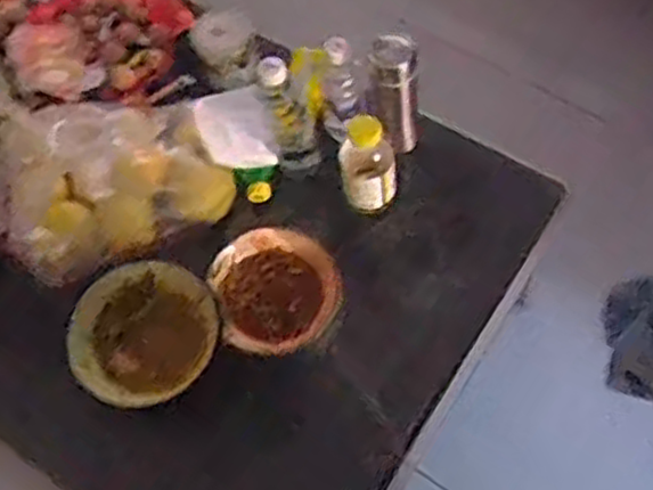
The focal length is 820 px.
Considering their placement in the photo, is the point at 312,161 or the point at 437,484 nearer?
the point at 312,161

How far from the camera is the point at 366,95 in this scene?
3.578 feet

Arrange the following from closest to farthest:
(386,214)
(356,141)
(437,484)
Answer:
1. (356,141)
2. (386,214)
3. (437,484)

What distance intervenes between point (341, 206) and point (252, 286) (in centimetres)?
16.2

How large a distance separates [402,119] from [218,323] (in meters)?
0.355

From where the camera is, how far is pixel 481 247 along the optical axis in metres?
1.106

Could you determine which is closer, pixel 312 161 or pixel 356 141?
pixel 356 141

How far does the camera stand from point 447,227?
1.110m

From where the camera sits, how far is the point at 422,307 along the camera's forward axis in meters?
1.109

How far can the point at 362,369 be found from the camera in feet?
3.497

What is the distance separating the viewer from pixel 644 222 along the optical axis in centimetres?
190.0

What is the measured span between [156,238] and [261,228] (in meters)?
0.138

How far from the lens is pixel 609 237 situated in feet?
6.403

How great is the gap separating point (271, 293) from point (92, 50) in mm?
443

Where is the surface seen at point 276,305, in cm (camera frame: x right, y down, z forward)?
(-6.4, 7.9, 106.2)

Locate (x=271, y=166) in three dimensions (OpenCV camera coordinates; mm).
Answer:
(-73, -104, 1101)

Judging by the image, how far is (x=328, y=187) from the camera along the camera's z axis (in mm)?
1110

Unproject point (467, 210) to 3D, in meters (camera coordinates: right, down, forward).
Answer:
(0.192, -0.047, 1.116)

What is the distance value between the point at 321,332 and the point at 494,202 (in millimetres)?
294

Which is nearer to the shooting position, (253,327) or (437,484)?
(253,327)

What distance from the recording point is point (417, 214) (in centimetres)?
111.0

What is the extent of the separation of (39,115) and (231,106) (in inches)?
9.64

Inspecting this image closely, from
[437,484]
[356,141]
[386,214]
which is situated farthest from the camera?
[437,484]
